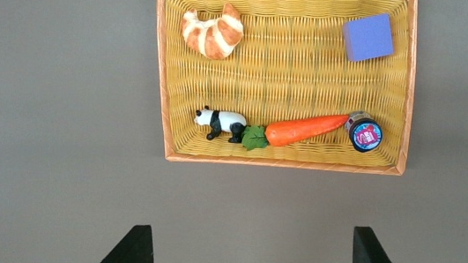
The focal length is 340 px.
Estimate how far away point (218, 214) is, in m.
0.645
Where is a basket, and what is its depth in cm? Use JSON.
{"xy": [290, 70], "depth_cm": 58.9}
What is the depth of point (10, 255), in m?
0.690
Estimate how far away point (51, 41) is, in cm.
61.1
